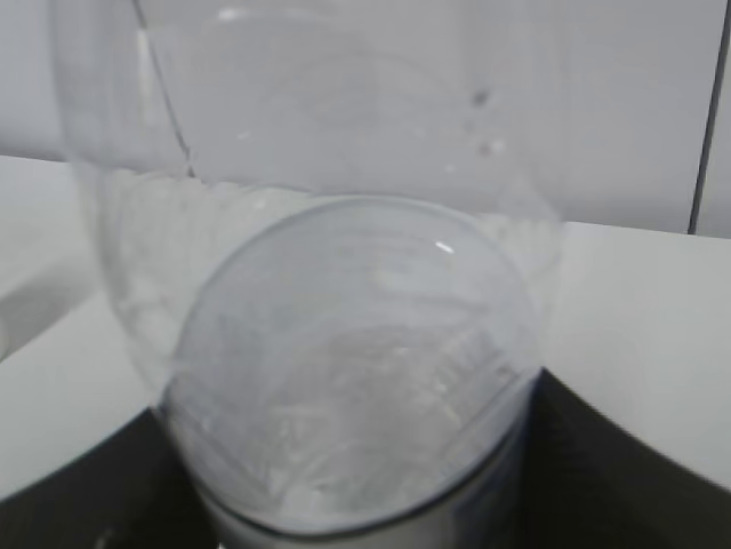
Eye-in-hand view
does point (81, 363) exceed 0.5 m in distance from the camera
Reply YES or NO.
NO.
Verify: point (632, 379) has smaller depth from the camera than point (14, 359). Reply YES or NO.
YES.
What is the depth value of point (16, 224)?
About 0.512 m from the camera.
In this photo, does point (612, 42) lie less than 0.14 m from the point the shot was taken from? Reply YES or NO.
NO.
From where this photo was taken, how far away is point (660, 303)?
Its depth is about 0.280 m.
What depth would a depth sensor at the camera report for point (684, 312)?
About 0.272 m.
